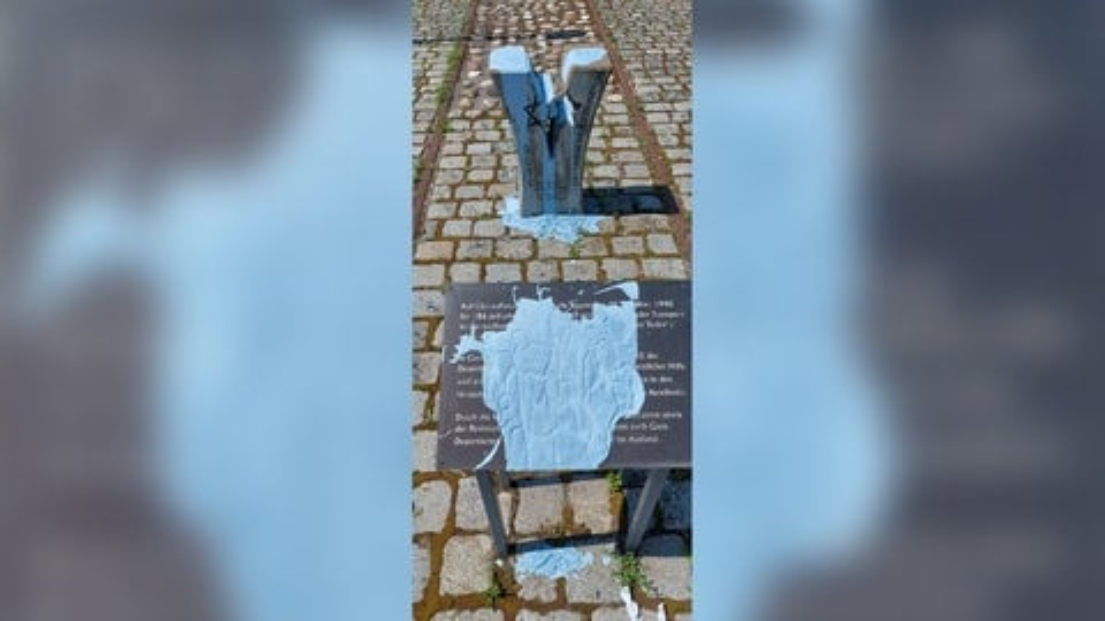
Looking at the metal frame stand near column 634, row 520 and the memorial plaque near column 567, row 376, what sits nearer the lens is the memorial plaque.
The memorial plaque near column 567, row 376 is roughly 1.8 ft across.
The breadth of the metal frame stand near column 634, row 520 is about 1.5 ft.
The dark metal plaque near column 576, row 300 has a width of 1.9 ft.
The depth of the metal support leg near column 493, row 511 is 9.9 ft.
